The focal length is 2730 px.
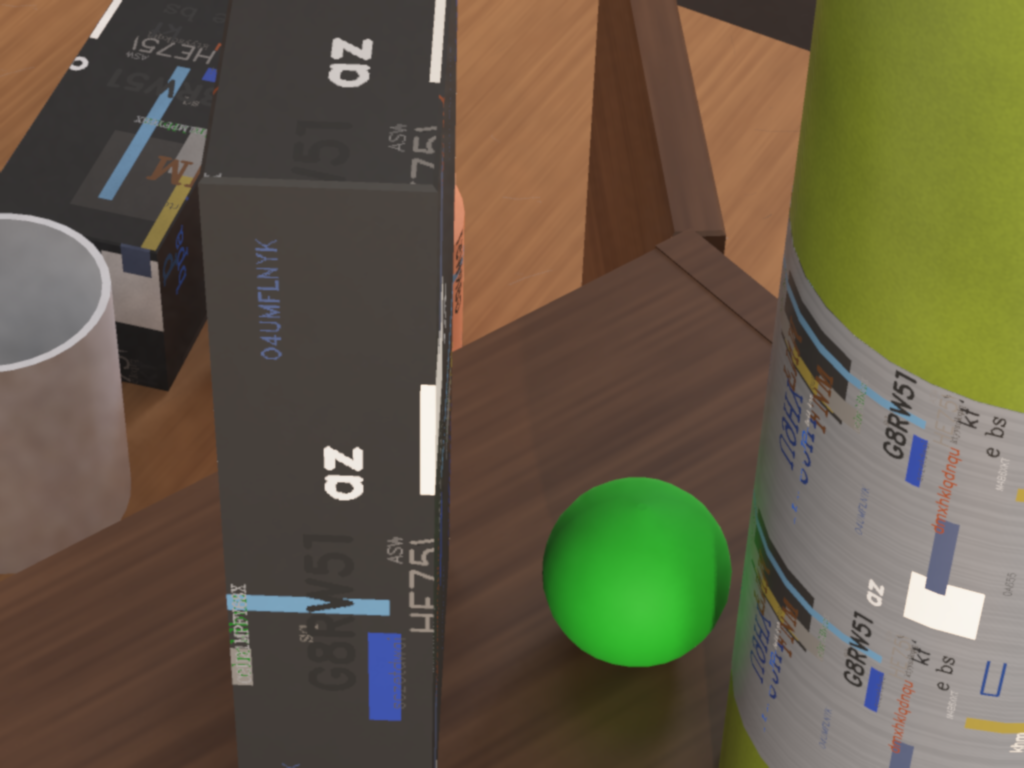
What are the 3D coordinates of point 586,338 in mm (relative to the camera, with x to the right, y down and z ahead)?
(18, -11, 655)

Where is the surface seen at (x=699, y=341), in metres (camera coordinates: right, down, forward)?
(0.045, -0.010, 0.655)

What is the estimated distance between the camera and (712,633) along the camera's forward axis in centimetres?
58.9

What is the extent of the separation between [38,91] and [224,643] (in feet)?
2.141

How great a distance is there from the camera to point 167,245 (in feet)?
3.345

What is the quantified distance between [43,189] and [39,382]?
0.127 m

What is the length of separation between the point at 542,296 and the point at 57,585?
0.529 meters

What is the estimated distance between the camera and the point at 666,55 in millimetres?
736

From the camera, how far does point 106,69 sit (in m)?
1.087

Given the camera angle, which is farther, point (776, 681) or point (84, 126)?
point (84, 126)

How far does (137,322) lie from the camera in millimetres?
1037

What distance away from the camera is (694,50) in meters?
1.226

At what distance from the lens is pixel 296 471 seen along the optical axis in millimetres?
458

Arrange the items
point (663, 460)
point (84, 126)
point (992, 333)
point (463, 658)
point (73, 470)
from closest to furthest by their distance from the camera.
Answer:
point (992, 333), point (463, 658), point (663, 460), point (73, 470), point (84, 126)

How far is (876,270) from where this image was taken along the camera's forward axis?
41.8cm

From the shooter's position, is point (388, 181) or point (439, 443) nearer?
point (388, 181)

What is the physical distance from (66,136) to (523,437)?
1.551 ft
